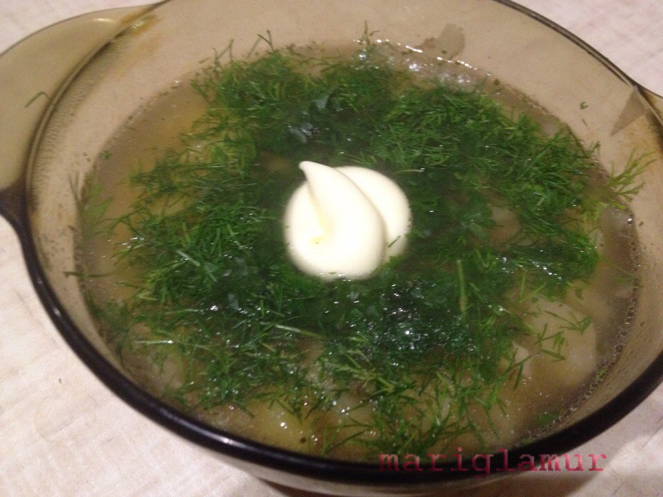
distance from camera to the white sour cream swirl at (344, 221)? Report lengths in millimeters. 170 millimeters.
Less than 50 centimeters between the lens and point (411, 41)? Yes.
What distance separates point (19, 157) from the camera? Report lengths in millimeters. 153 millimeters.
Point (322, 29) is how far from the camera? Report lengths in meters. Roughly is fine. 0.22 meters.
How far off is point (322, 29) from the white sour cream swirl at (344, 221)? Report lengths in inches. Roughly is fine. 3 inches.
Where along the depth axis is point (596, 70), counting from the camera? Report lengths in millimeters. 191 millimeters.
